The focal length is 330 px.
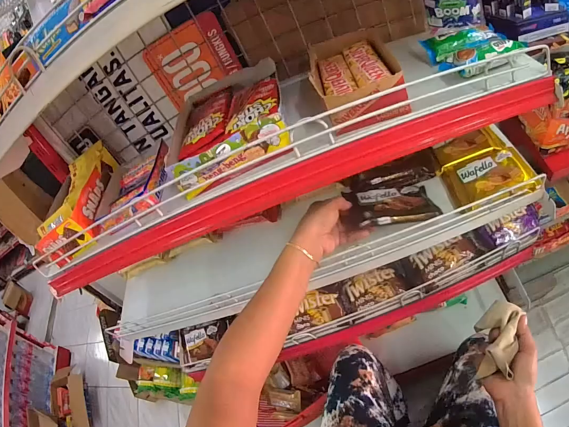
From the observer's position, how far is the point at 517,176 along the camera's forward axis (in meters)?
0.406

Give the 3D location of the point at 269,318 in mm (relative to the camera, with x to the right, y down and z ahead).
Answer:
(-20, 120, 360)

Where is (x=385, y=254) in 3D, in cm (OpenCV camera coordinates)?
(15.0, 6.3, 46.7)

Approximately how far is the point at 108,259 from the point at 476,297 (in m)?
0.988

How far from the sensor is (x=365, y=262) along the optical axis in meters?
0.477

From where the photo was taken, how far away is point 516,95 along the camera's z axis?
0.990 ft

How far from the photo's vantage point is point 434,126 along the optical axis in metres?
0.334

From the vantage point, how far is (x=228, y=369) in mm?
319

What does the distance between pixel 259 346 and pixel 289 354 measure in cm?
35.9

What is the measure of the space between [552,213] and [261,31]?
0.584 meters

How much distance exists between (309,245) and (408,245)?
6.21 inches

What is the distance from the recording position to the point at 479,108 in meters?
0.315

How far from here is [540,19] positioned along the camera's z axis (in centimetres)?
40.5

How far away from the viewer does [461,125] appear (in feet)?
1.083

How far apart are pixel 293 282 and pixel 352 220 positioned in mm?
134

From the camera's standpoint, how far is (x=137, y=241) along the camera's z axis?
0.433 meters

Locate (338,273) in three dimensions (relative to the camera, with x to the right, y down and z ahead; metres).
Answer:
(0.082, 0.092, 0.487)
